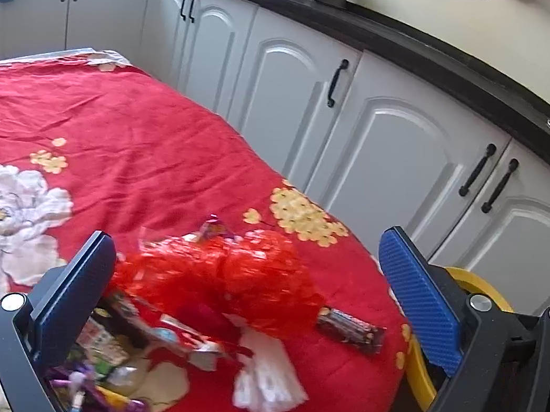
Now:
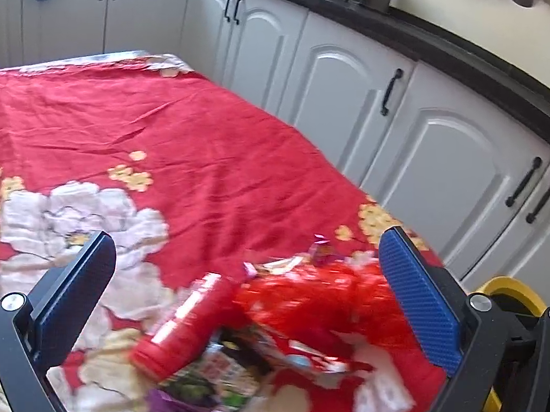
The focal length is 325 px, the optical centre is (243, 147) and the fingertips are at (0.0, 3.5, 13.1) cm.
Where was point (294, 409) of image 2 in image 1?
[170, 388]
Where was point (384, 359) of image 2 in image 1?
[274, 346]
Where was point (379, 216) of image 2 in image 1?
[293, 200]
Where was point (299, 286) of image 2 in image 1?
[170, 259]
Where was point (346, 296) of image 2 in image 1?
[214, 271]
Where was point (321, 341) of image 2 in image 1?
[207, 321]
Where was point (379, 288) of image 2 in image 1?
[244, 263]
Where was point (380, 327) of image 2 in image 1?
[250, 306]
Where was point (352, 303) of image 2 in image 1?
[221, 279]
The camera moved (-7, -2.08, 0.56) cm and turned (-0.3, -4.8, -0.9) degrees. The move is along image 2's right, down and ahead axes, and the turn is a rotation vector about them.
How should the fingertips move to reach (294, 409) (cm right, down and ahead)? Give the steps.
Same point in image 1: (170, 388)
Lens distortion: too large to triangulate
Depth by eye ~ 16.3 cm
Right of the camera ~ 3.4 cm
Down from the camera ~ 17.7 cm
From the fingertips = (right, down, depth) - fingertips = (3.4, 17.7, 16.3) - (0.0, 3.5, 13.1) = (3.4, 14.2, 3.2) cm
Between the fingers? no
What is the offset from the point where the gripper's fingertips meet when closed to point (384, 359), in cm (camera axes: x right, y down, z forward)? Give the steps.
Same point in image 1: (274, 346)
Lens distortion: too large to triangulate
Depth by eye ~ 18.0 cm
Right of the camera ~ 10.1 cm
Down from the camera ~ 15.3 cm
From the fingertips = (right, down, depth) - fingertips = (10.1, 15.3, 18.0) - (0.0, 3.5, 13.1) = (10.1, 11.8, 4.9) cm
Between the fingers? no
